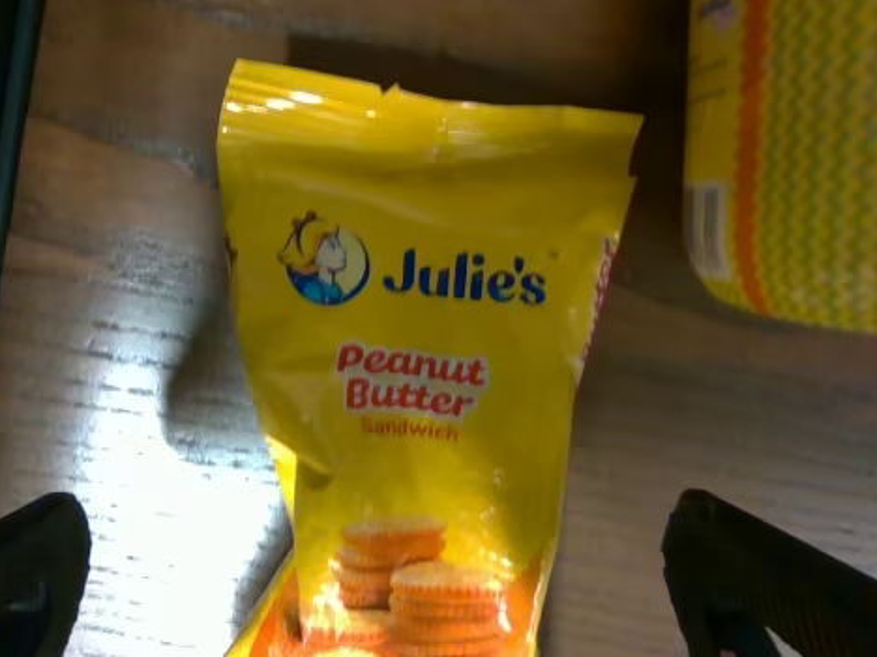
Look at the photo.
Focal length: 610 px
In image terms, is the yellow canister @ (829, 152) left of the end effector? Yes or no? No
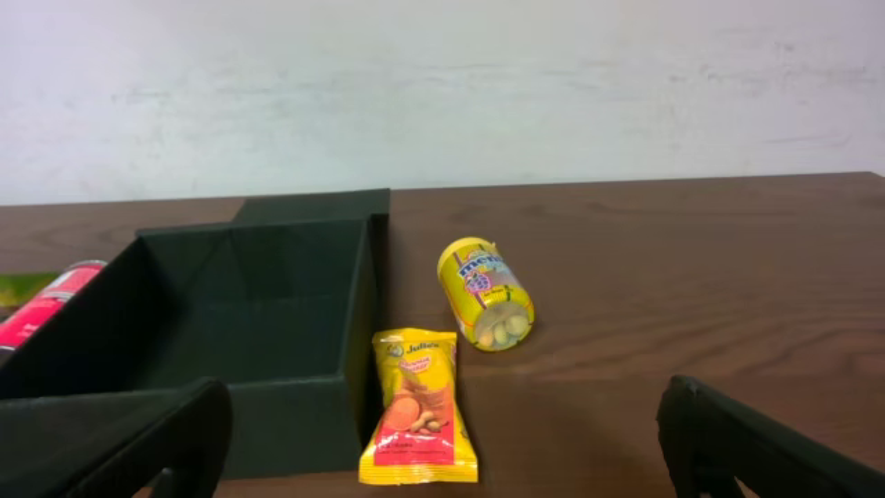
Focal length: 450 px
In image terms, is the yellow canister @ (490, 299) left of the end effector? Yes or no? No
